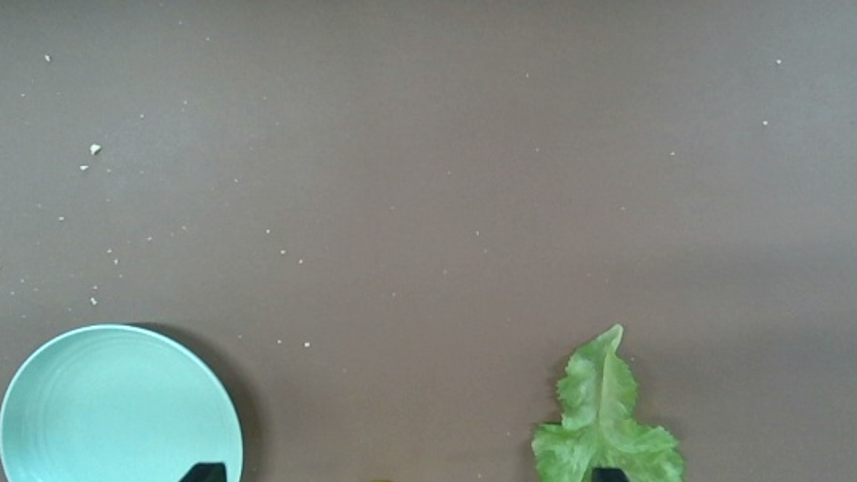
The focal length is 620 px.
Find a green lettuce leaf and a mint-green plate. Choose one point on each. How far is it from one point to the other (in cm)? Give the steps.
Green lettuce leaf: pixel (599, 433), depth ≈ 48.5 cm
Mint-green plate: pixel (112, 409), depth ≈ 50.3 cm
Offset across the image ≈ 39.5 cm
Depth offset = 50.3 - 48.5 = 1.8 cm
Distance = sqrt(offset across the image^2 + depth offset^2) = sqrt(39.5^2 + 1.8^2) = 39.5 cm
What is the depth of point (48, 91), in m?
0.482
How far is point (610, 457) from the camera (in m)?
0.488
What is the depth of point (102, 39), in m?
0.476
